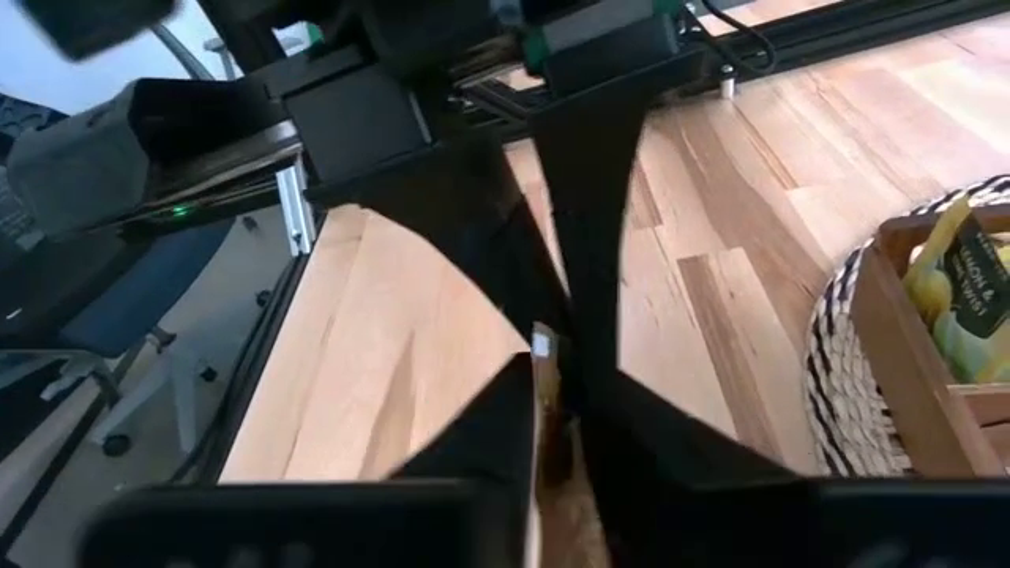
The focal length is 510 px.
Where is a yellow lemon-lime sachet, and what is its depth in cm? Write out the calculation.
Position in the image: (955, 281)
Opposite edges: (956, 202), (956, 379)
Size in pixels = 379 − 202 = 177 px
True size ≈ 7.0 cm
Depth = focal length × true size / size in pixels = 510 × 7.0 / 177 = 20.2 cm
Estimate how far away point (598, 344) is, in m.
0.115
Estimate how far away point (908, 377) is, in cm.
21.5
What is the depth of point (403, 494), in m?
0.035
